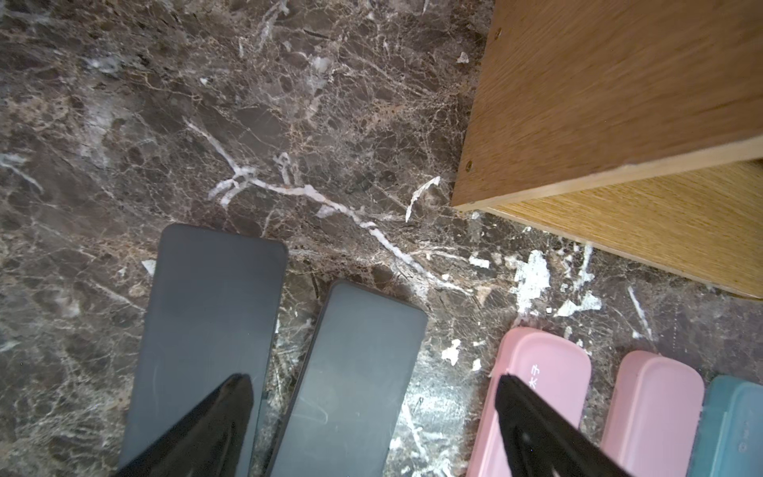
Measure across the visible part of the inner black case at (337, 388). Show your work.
Real size ~ 6.7 cm
Endpoints: (299, 377), (400, 407)
Size in the image = sqrt((400 - 299)**2 + (407 - 377)**2) = 105 px
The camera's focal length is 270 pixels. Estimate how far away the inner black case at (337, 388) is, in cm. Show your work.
Distance from the camera = focal length * real size / size in the image = 270 * 6.7 / 105 = 17.2 cm
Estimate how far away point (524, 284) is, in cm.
22.0
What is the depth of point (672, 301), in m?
0.252
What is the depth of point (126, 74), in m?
0.166
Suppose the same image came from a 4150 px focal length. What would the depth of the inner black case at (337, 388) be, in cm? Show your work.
Distance from the camera = focal length * real size / size in the image = 4150 * 6.7 / 105 = 264.8 cm
